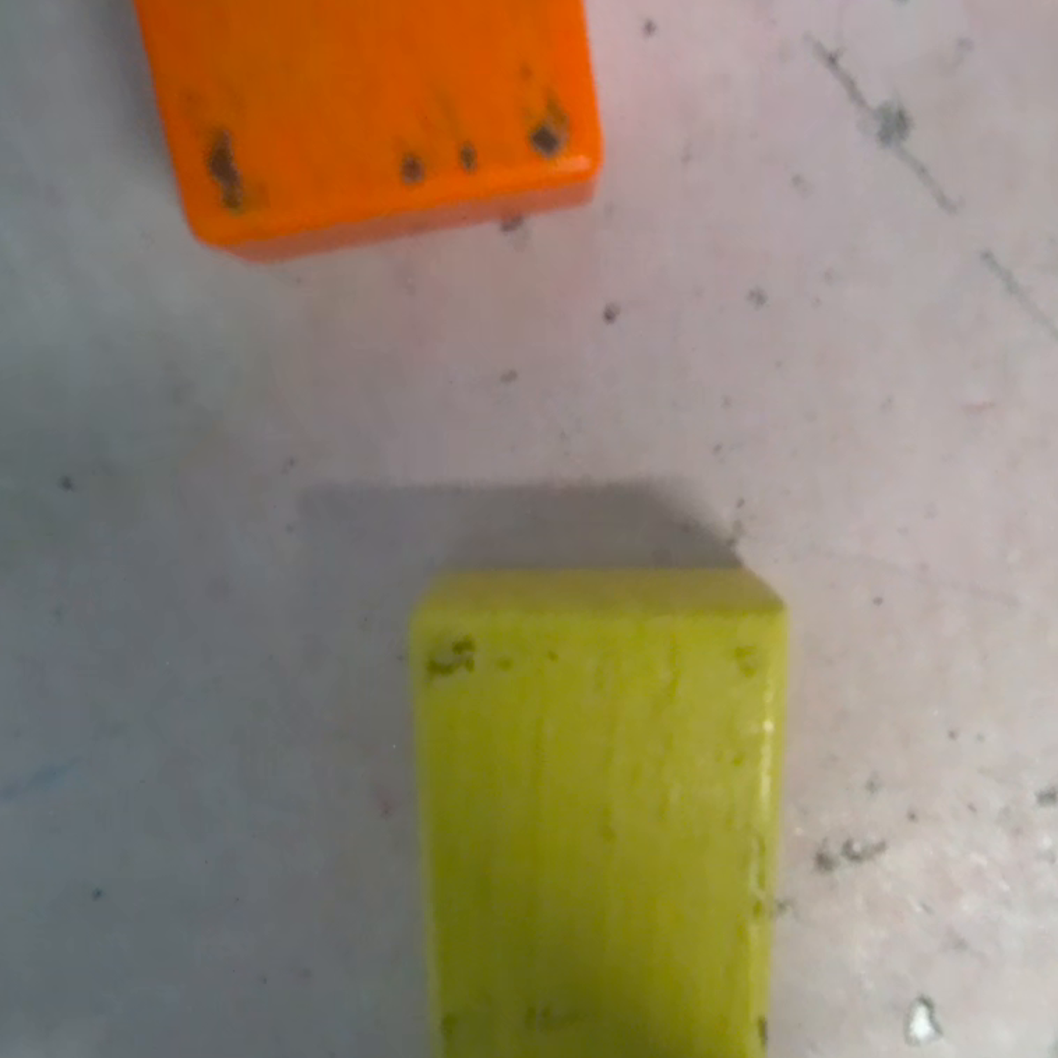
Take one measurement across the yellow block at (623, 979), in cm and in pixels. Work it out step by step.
True size ≈ 2.7 cm
Edges: (429, 979), (768, 979)
Size in the image = 768 - 429 = 339 px
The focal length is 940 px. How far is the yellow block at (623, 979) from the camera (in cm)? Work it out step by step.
Depth = focal length · true size / size in the image = 940 · 2.7 / 339 = 7.5 cm
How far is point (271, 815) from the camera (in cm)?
8.7
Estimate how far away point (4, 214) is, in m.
0.073
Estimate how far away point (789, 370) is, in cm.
7.8
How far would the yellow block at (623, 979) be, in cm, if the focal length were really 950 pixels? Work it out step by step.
Depth = focal length · true size / size in the image = 950 · 2.7 / 339 = 7.6 cm
